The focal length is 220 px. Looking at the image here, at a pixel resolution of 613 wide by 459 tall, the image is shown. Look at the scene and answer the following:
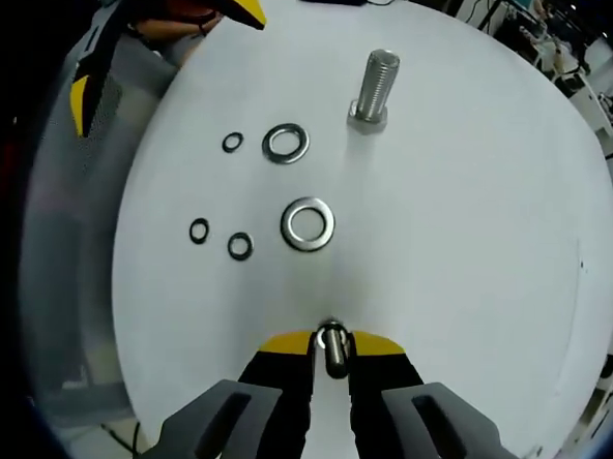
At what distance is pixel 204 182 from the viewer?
0.16 m

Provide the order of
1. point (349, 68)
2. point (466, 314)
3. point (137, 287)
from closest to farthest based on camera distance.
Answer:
point (466, 314) < point (137, 287) < point (349, 68)

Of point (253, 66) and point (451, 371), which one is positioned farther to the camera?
point (253, 66)

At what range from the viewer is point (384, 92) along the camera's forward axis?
0.11 metres

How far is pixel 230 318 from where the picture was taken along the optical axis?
0.454 feet

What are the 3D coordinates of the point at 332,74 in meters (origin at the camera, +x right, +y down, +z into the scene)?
(0.022, -0.145, 0.168)

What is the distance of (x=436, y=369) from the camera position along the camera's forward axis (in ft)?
0.40

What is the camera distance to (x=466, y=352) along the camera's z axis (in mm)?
121

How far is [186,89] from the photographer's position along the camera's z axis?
7.10 inches

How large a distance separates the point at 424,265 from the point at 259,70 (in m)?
0.23

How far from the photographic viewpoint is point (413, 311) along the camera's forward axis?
13.1 cm

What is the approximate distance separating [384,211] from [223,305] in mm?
130

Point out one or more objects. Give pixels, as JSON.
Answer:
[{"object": "small bolt", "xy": [336, 348]}]

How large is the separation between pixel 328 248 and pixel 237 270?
6.4 centimetres

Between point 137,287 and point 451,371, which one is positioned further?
point 137,287

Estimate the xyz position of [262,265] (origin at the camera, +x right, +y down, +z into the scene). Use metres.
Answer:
(-0.029, 0.024, 0.143)

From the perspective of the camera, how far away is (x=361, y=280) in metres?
0.14

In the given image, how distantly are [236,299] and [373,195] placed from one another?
0.12 m
